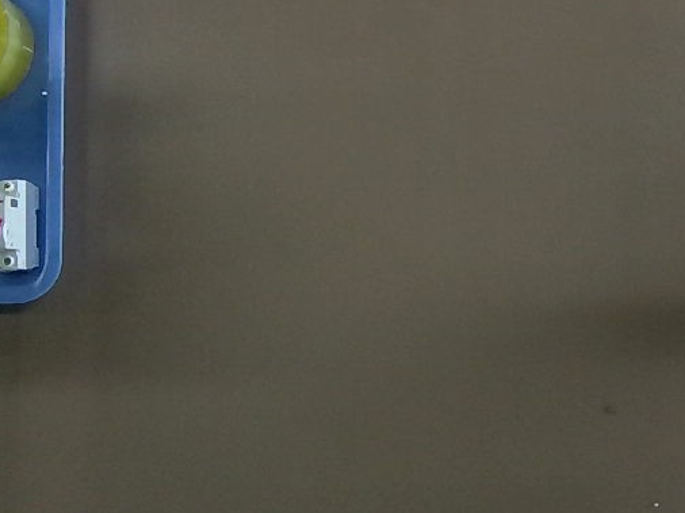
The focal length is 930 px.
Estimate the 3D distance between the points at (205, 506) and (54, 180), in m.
0.321
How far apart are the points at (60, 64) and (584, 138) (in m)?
0.481
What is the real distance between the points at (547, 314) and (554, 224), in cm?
8.3
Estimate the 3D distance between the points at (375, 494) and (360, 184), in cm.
27.8
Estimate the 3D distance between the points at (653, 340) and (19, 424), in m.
0.569
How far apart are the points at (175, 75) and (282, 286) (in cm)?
22.4
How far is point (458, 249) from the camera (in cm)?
85.2
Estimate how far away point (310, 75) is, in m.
0.870
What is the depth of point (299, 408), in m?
0.837
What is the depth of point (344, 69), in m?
0.875
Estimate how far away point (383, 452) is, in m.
0.829
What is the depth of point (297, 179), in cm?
85.4
